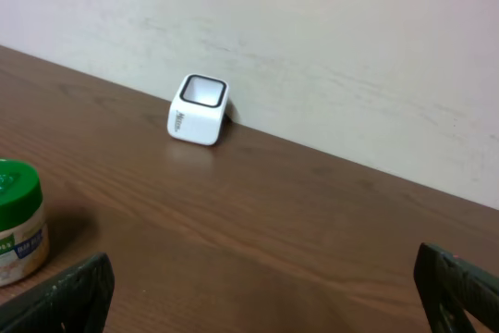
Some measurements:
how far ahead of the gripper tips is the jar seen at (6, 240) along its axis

Estimated 10.0 centimetres.

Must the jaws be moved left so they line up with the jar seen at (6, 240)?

yes

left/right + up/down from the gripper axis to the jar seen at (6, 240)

Go 18.2 centimetres to the left and 6.7 centimetres down.

